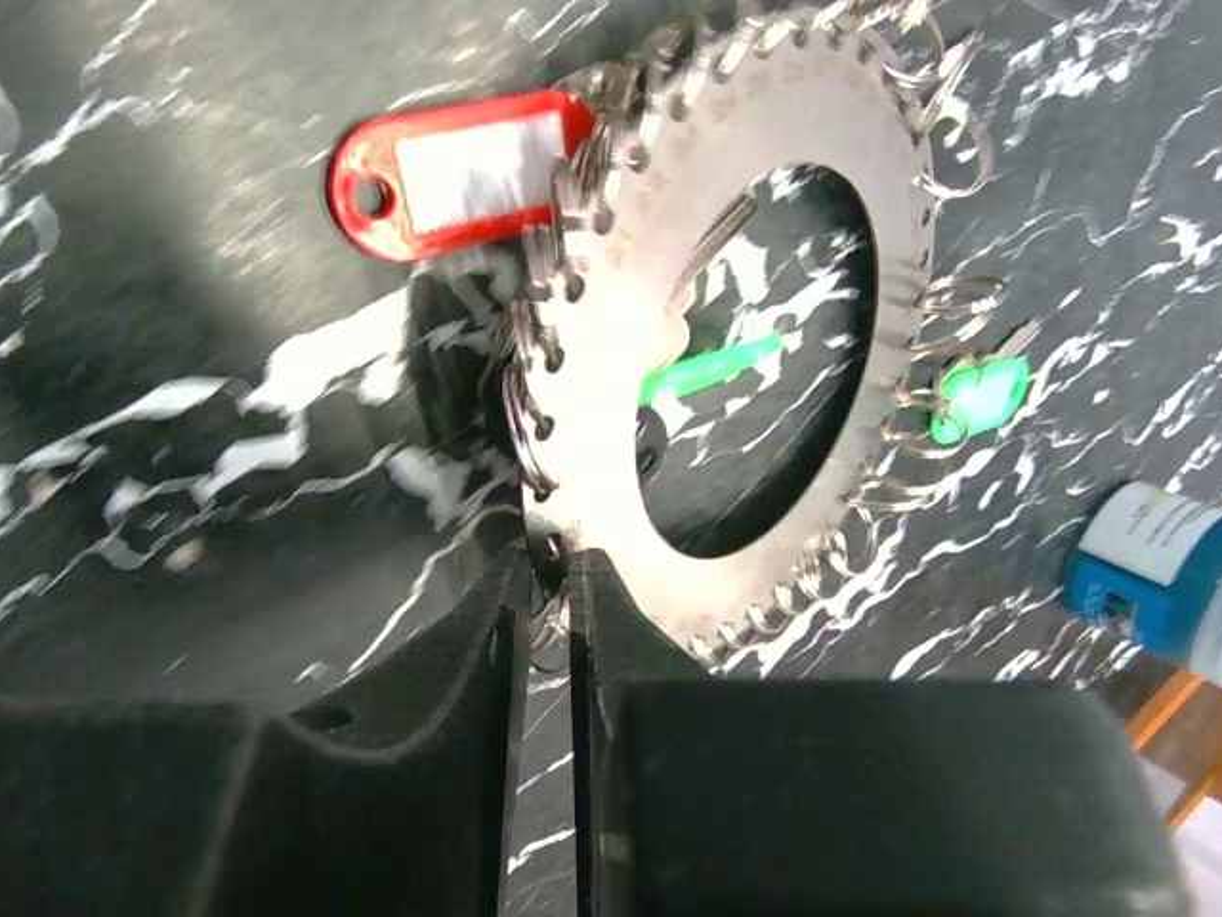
How wide do my fingers need to spread to hold the red-headed key at (440, 170)? Roughly is fine. Answer: 2cm.
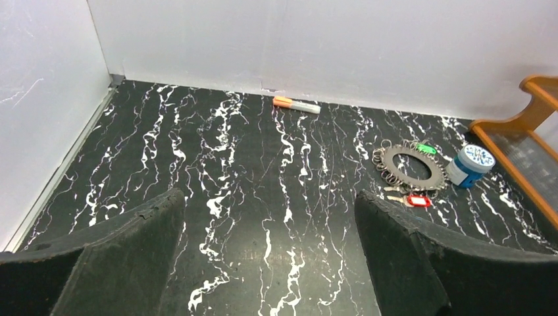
How wide do my fingers need to spread to hold the small blue-and-white canister? Roughly is fine. Answer: 6cm.
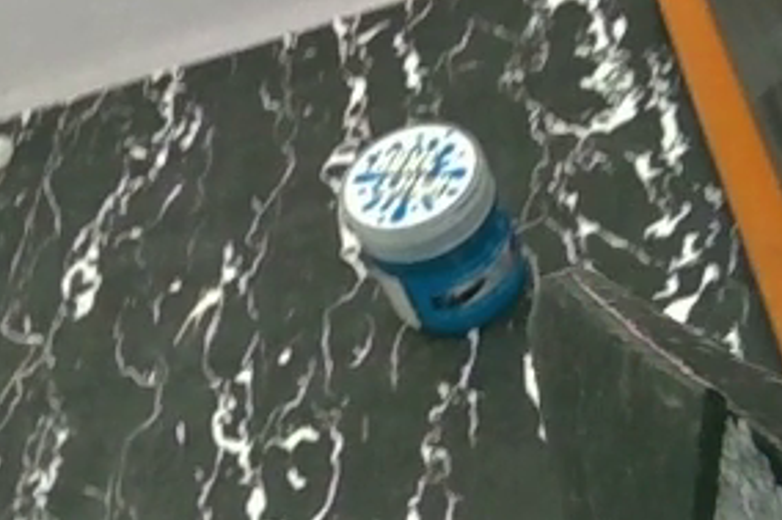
How wide do my fingers need to spread to hold the blue-and-white canister? Roughly is fine. Answer: 6cm.
